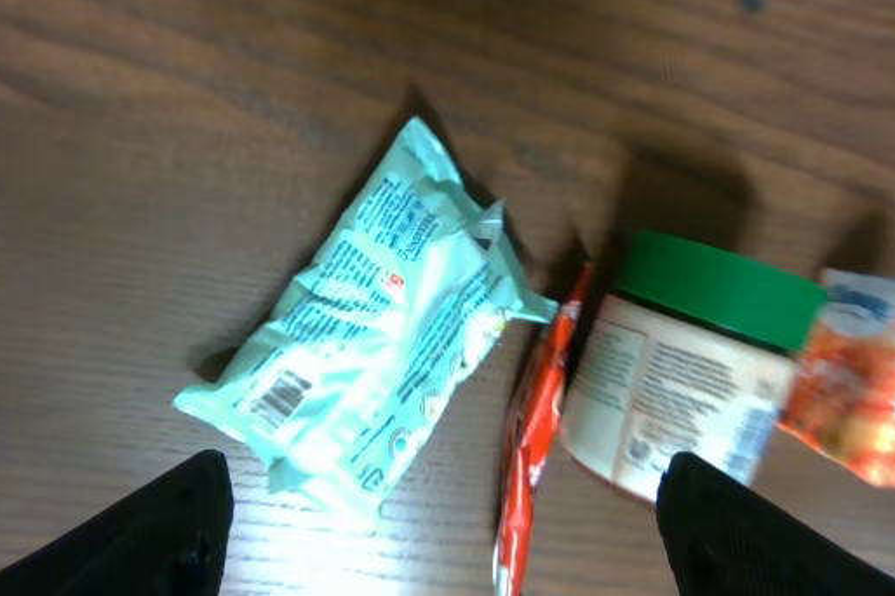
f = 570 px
In the frame, the red packet seen at (535, 406) relative to the pale green plastic wipes packet seen at (345, 372) is on the right.
Best lateral move for the gripper to clear the green-lidded jar: left.
In image terms, the vertical direction the green-lidded jar must move to reach the red packet seen at (535, 406) is down.
